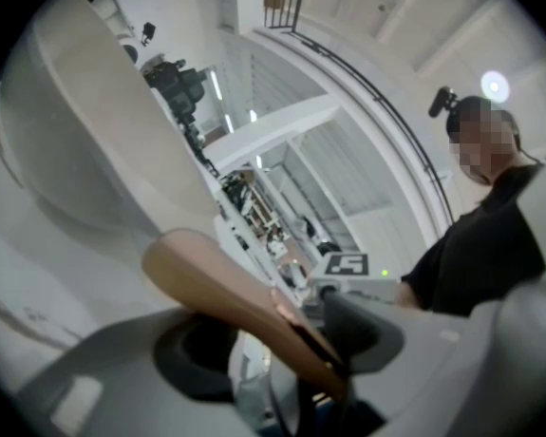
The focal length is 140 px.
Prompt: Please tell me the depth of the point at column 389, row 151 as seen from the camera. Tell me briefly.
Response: 1.27 meters, roughly.

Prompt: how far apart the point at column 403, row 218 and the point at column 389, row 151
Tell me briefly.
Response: roughly 0.84 meters

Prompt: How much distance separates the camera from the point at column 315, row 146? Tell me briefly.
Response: Looks like 2.59 meters.

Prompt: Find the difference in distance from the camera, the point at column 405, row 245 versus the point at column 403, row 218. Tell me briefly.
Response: 0.36 meters, approximately.

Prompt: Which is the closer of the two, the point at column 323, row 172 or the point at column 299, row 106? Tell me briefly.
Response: That would be the point at column 299, row 106.

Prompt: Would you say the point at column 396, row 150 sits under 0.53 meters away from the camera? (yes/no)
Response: No

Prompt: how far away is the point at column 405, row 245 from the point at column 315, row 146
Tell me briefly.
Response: It comes to 2.42 meters.

